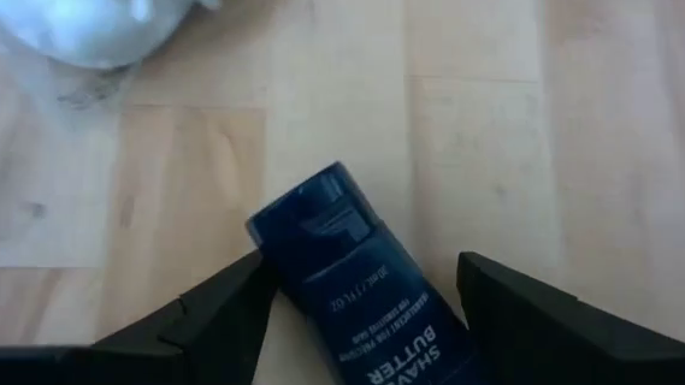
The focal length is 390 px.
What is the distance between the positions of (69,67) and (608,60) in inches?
6.43

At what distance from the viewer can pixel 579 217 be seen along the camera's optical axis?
116 millimetres

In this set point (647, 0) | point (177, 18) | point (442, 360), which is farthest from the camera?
point (647, 0)

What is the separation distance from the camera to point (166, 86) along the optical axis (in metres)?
0.109

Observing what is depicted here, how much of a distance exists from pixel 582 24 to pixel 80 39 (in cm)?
14.7

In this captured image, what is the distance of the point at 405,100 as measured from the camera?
0.383 feet

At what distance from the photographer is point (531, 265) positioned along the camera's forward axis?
11.2cm

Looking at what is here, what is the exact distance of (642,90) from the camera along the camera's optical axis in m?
0.126

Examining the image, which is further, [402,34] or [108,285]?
[402,34]

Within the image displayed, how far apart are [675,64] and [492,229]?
85 millimetres

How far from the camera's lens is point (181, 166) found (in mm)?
106

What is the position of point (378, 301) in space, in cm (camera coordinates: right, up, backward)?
(0.8, -2.3, -8.2)

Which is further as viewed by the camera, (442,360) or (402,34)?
(402,34)

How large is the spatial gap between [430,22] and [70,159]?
112mm

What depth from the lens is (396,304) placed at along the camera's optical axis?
0.272 ft

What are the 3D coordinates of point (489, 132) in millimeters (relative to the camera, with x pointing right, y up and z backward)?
(44, 18, -118)

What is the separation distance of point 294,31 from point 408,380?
0.326 ft

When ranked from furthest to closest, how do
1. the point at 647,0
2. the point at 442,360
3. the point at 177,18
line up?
the point at 647,0
the point at 177,18
the point at 442,360

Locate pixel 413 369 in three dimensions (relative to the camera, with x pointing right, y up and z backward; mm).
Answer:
(15, -39, -84)

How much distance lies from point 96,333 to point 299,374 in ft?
0.172

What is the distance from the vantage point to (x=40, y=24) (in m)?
0.091

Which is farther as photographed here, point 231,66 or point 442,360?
point 231,66

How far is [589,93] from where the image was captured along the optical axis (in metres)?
0.124
